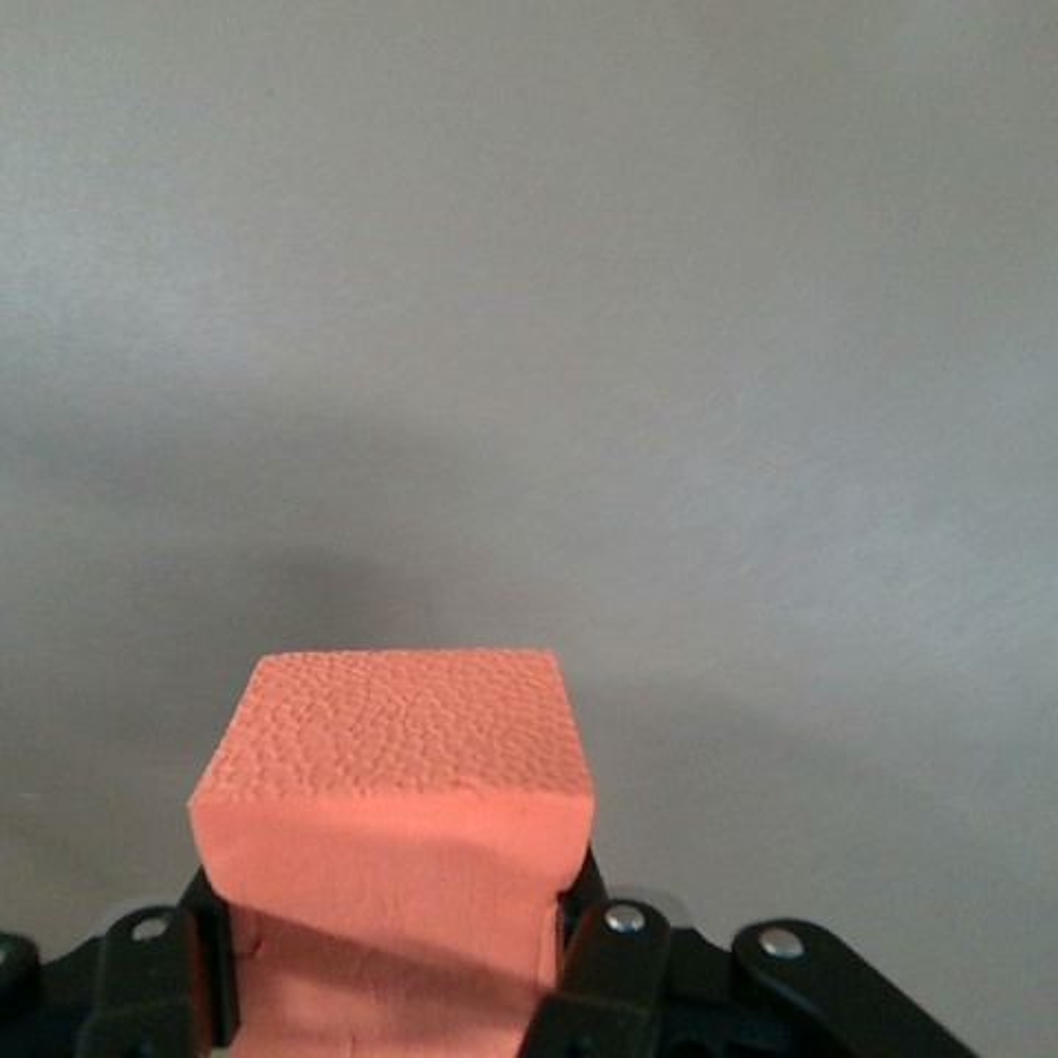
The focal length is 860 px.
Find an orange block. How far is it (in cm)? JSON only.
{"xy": [393, 805], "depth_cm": 12.8}
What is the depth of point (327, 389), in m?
0.26
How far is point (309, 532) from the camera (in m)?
0.26
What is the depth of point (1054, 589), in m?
0.25
